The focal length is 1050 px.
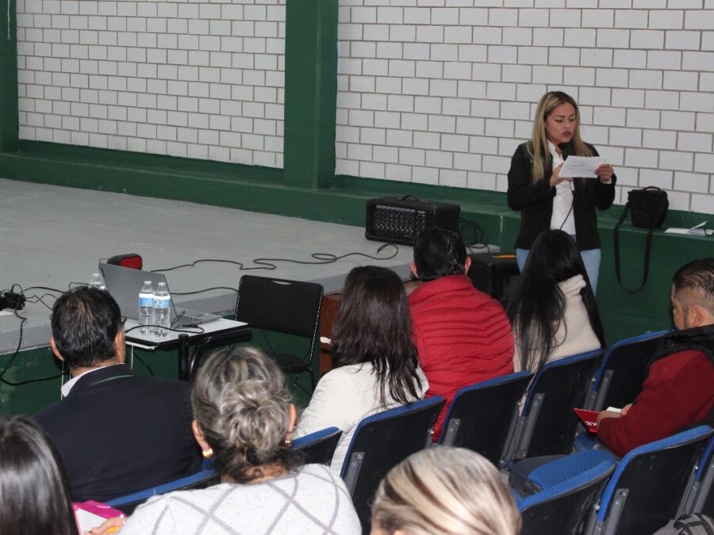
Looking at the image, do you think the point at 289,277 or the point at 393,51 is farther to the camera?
the point at 393,51

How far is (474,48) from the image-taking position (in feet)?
24.3

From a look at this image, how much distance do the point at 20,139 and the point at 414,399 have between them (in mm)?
8107

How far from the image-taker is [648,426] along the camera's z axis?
331 cm

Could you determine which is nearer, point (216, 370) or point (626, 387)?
point (216, 370)

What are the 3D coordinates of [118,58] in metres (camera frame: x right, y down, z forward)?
(-2.16, -1.90, 9.50)

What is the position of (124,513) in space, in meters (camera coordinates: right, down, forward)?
(-0.55, 0.58, 2.47)

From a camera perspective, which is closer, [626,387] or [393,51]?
[626,387]

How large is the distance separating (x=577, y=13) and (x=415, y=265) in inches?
138

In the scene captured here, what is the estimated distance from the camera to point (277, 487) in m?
1.99

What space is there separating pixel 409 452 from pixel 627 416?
0.75 m

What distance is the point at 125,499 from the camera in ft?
8.05

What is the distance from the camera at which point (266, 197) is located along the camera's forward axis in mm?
8283

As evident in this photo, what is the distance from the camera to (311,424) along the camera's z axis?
3.18m

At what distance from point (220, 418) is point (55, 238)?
524cm

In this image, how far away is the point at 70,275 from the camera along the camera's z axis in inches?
230

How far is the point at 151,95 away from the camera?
30.6 feet

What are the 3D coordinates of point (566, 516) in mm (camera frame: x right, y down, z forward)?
(499, 595, 2490)

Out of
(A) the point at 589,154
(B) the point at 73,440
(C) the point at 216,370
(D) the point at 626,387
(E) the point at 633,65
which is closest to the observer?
(C) the point at 216,370

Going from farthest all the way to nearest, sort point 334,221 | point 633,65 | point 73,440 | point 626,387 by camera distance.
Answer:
point 334,221 → point 633,65 → point 626,387 → point 73,440

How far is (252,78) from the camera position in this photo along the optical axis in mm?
8621

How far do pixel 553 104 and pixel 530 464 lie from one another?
2.56m

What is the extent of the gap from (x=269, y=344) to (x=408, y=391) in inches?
95.0
